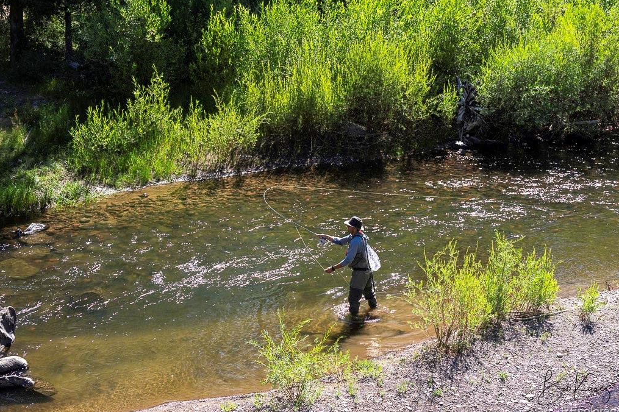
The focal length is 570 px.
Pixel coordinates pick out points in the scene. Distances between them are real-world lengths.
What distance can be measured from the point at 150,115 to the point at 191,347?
32.1ft

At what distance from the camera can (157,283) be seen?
11.0 m

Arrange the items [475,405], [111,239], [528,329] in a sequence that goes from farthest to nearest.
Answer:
[111,239]
[528,329]
[475,405]

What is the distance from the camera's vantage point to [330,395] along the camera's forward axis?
23.8 ft

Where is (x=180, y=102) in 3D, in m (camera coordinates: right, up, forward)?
(-4.42, 3.57, 19.44)

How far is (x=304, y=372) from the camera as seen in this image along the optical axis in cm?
711

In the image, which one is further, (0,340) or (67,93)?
(67,93)

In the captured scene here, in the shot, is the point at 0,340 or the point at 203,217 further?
the point at 203,217

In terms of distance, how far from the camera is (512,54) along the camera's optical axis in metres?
17.6

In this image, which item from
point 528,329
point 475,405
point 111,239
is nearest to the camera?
point 475,405

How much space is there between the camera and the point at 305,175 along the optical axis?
1663cm

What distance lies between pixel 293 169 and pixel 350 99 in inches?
115

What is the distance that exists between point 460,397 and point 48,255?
9.04 m

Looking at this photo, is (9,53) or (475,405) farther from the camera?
(9,53)

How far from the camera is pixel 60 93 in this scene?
61.3ft

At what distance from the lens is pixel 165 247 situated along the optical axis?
12.3 meters

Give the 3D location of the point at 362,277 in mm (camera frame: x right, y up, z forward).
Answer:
(890, -1202, 9495)

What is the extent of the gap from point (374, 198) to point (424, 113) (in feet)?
16.1

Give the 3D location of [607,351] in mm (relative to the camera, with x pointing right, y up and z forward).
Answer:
(4135, -2021, 7881)

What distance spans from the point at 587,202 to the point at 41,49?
729 inches

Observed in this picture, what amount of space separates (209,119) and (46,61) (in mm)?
6856

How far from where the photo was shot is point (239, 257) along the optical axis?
467 inches

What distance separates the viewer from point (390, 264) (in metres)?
11.4
